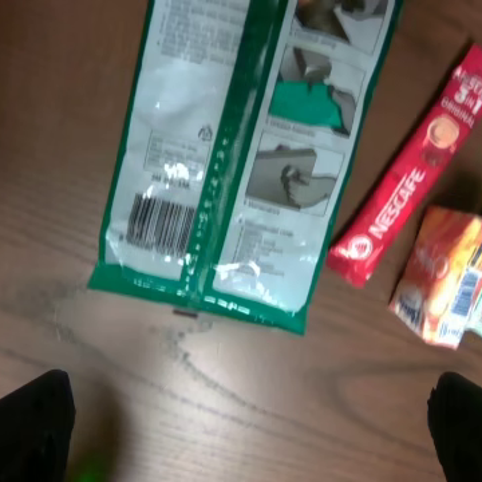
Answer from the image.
- Depth estimate for the green packet near (259, 68), please.
1) 0.47 m
2) 0.24 m
- 2) 0.24 m
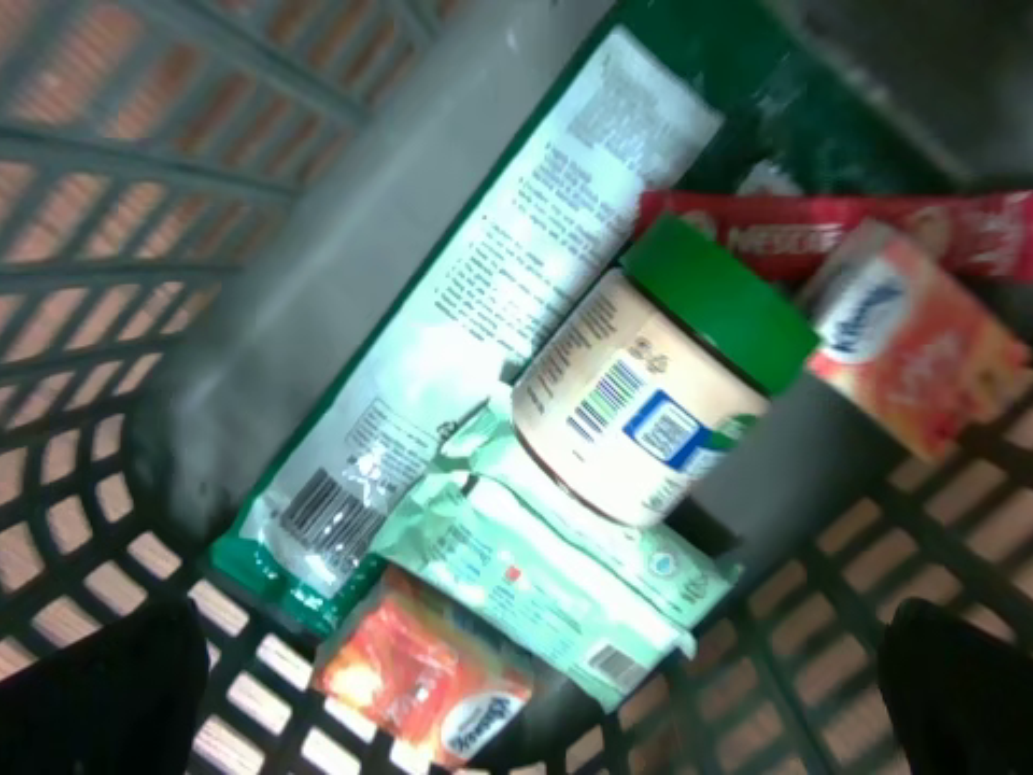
- Depth estimate for the green lid, please.
1) 0.20 m
2) 0.69 m
3) 0.37 m
4) 0.11 m
- 1) 0.20 m
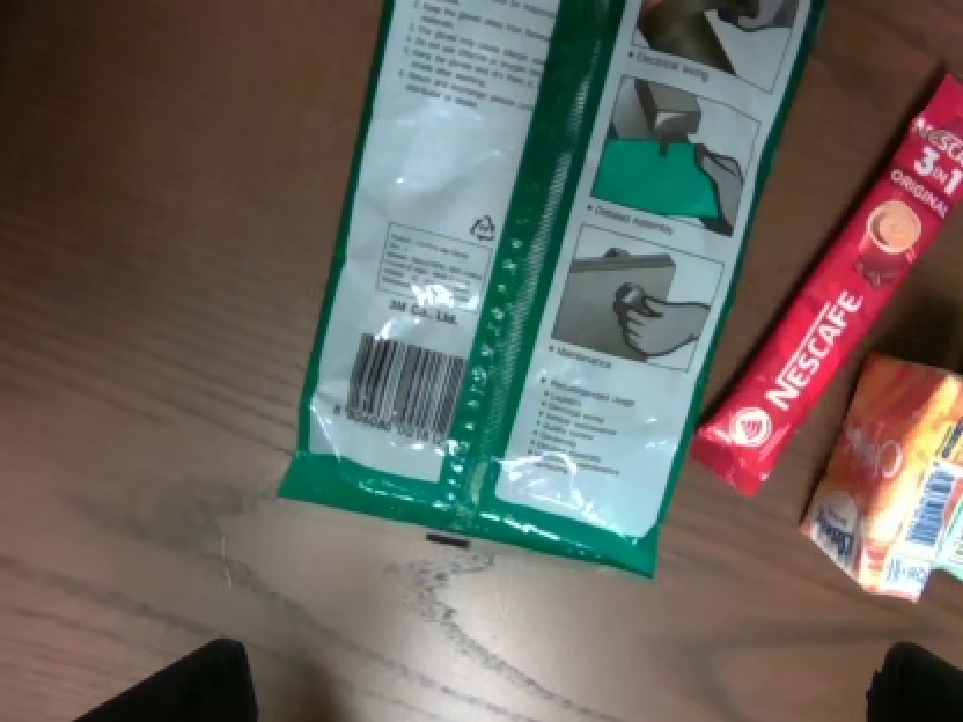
- Depth estimate for the orange packet, please.
1) 0.23 m
2) 0.11 m
3) 0.16 m
4) 0.07 m
- 1) 0.23 m
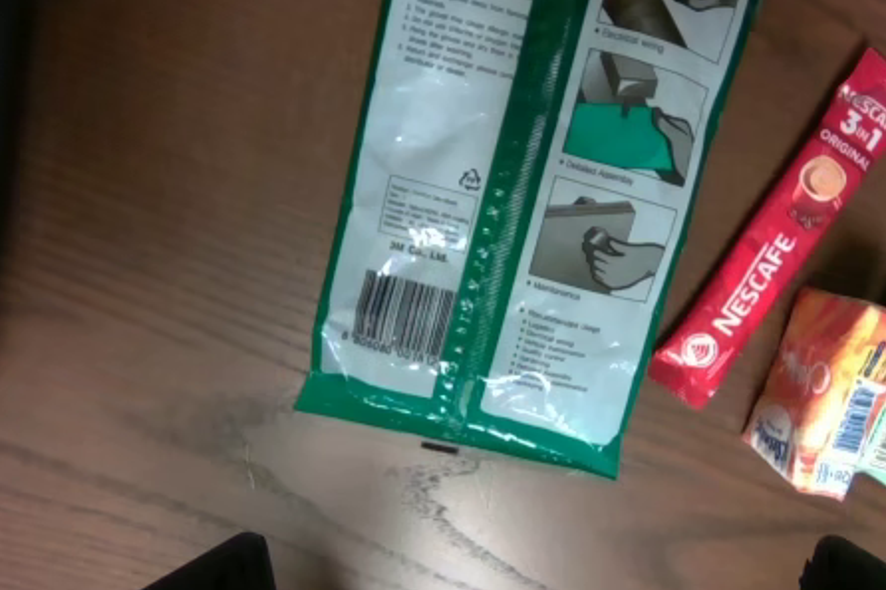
- Depth estimate for the orange packet near (849, 340), please.
1) 0.46 m
2) 0.23 m
3) 0.92 m
- 2) 0.23 m
